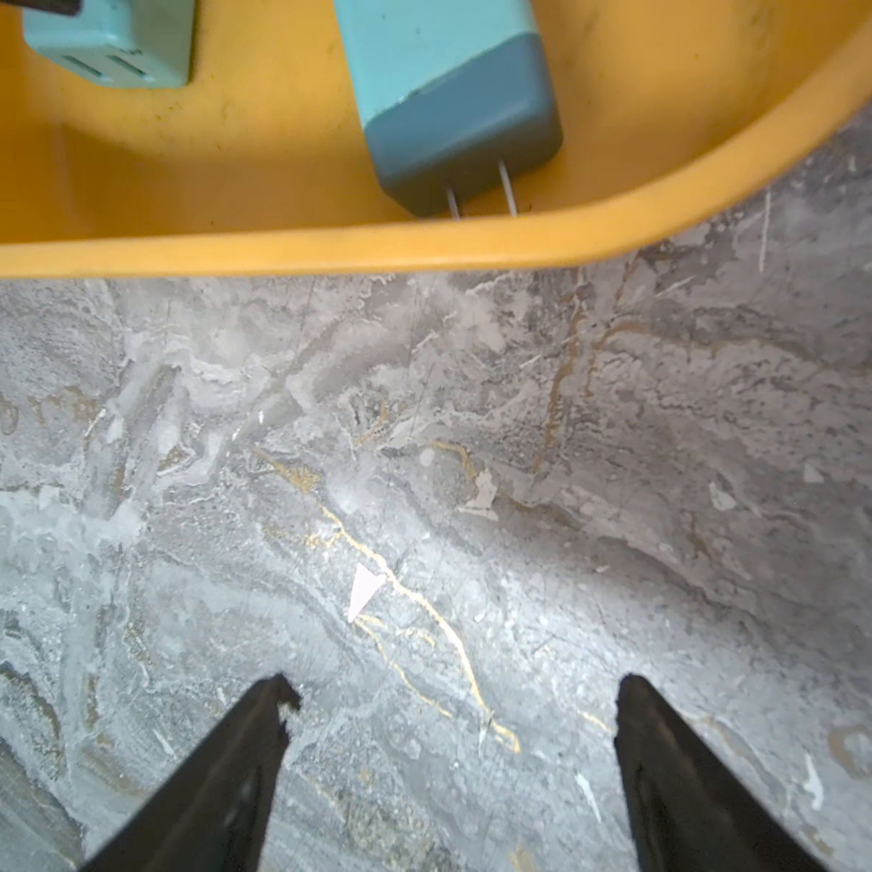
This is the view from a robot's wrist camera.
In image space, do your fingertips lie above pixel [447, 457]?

no

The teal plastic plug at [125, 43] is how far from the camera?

approximately 134 mm

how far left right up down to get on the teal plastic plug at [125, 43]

left 93 mm; up 117 mm

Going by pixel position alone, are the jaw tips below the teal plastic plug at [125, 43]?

yes

